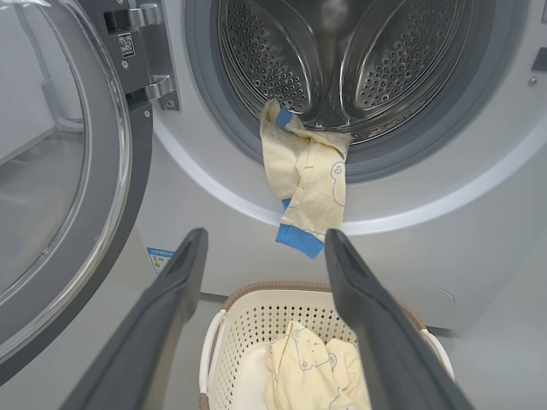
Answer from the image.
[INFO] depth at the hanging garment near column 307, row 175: 15 inches.
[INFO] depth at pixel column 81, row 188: 11 inches.
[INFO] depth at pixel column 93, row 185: 11 inches.
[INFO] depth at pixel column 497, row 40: 11 inches.
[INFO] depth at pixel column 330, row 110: 18 inches.
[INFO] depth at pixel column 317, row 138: 16 inches.
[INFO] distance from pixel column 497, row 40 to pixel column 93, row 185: 15 inches.
